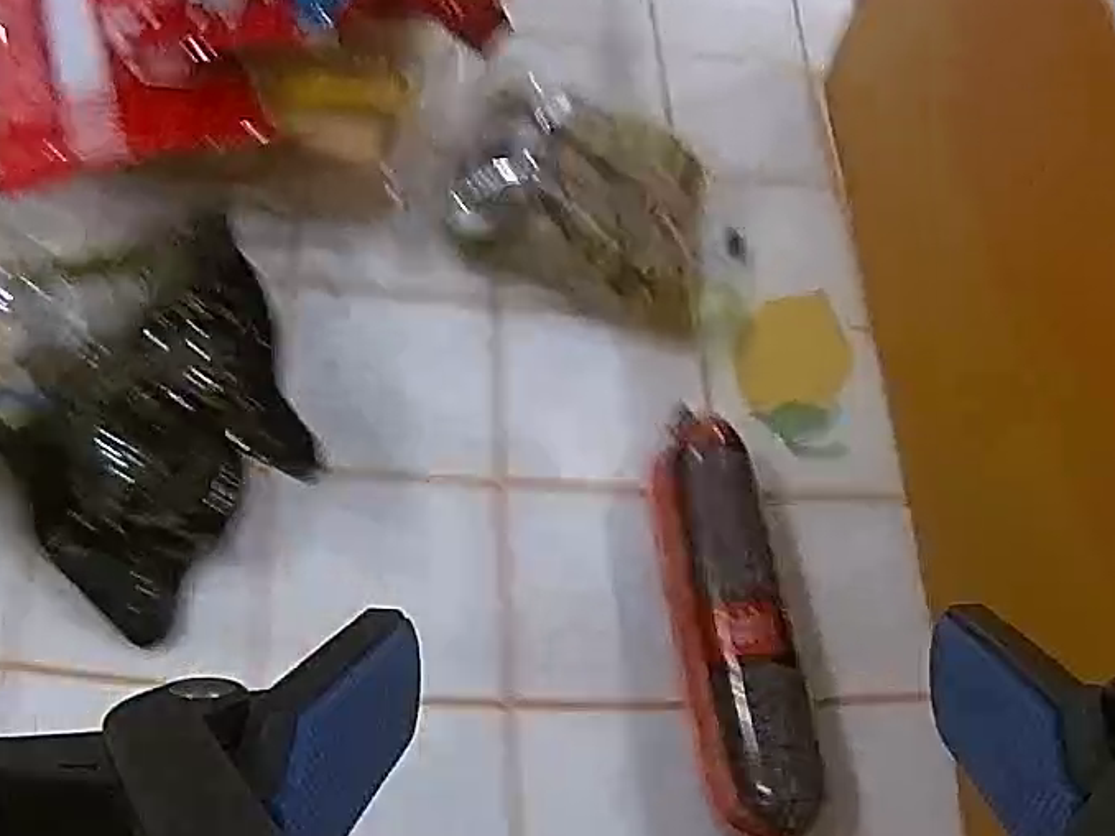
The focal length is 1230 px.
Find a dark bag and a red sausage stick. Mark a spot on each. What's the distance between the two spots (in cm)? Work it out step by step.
Dark bag: at (158, 425), depth ≈ 21.8 cm
Red sausage stick: at (742, 640), depth ≈ 23.0 cm
Offset in the image plane ≈ 11.8 cm
Depth offset = 23.0 − 21.8 = 1.2 cm
Straight-line distance = √(offset in the image plane² + depth offset²) = √(11.8² + 1.2²) = 11.9 cm
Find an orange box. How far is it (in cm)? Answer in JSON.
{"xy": [1079, 293], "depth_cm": 22.3}
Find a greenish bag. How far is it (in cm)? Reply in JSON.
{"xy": [586, 211], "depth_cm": 28.1}
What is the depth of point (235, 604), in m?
0.22
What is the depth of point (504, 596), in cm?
24.2
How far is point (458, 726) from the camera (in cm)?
22.3
